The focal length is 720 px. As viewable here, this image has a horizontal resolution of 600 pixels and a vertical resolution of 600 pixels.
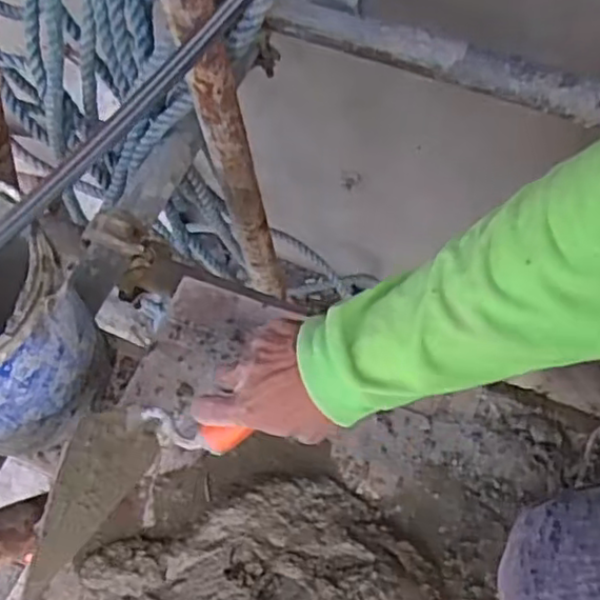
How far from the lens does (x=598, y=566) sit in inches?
13.17

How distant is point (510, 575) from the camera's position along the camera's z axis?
1.217 ft

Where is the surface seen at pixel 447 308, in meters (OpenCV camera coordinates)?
(0.082, 0.006, 0.398)

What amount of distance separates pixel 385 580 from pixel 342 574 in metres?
0.035

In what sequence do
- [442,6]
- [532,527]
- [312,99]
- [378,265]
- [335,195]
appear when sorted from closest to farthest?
[532,527]
[442,6]
[312,99]
[335,195]
[378,265]

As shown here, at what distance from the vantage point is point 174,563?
587mm

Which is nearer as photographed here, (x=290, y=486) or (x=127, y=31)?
(x=290, y=486)

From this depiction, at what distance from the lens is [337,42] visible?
857 millimetres

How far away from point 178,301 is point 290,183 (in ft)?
2.643

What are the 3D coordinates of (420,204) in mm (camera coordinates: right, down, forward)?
(241, -188, 1448)

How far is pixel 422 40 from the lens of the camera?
2.685ft

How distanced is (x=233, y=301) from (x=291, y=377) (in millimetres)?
262

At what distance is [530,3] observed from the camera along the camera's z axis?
972 millimetres

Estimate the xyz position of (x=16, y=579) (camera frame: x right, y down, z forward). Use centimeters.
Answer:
(-24.7, 24.4, 60.7)

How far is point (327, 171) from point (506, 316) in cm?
107.0

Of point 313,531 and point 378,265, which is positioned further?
point 378,265

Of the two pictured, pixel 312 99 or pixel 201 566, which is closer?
pixel 201 566

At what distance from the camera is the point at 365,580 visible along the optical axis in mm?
563

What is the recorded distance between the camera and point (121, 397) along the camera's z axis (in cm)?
67.9

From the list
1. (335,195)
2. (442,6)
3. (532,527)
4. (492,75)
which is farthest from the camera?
(335,195)

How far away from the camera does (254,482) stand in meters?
0.623

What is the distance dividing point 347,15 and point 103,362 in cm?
45.7

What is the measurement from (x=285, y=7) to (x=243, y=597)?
619 mm
